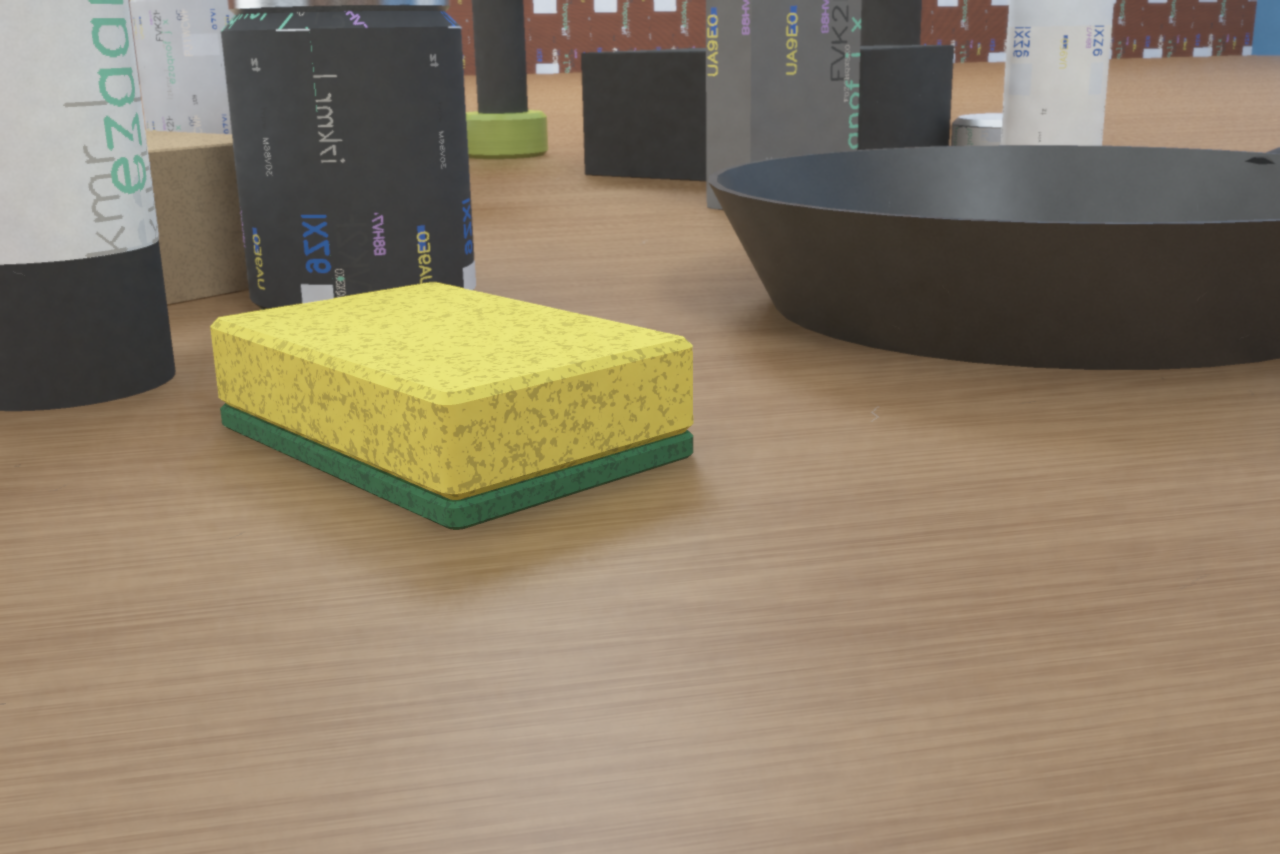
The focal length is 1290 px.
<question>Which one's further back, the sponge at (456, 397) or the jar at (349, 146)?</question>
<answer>the jar</answer>
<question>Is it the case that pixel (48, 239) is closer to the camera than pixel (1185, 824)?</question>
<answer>no</answer>
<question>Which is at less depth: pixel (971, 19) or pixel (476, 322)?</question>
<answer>pixel (476, 322)</answer>
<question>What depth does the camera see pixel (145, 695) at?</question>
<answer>7.7in</answer>
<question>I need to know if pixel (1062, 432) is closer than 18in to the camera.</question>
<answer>yes</answer>
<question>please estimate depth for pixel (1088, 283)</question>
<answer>13.6in</answer>
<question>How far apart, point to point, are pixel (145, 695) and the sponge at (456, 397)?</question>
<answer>3.2in</answer>
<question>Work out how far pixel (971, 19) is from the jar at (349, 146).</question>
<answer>136.0in</answer>
